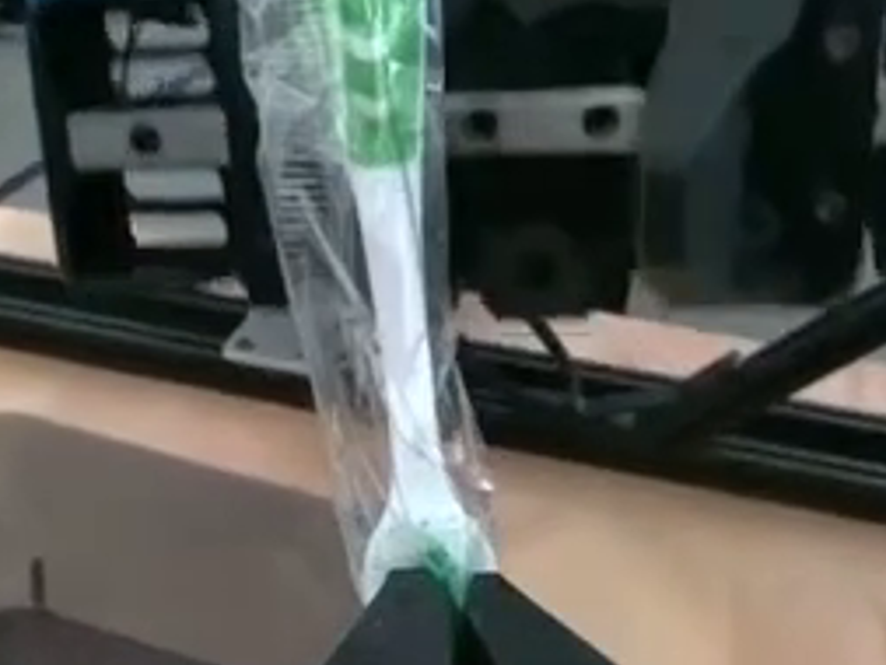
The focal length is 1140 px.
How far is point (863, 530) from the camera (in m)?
0.520
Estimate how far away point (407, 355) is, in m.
0.109
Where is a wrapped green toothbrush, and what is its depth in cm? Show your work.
Location: (351, 159)
Endpoints: (268, 191), (442, 175)
Apparent span = sqrt((442 - 268)**2 + (191 - 175)**2) = 175 px
Real span ~ 1.7 cm
Depth = focal length * real span / apparent span = 1140 * 1.7 / 175 = 11.1 cm
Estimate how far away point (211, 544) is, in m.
0.390
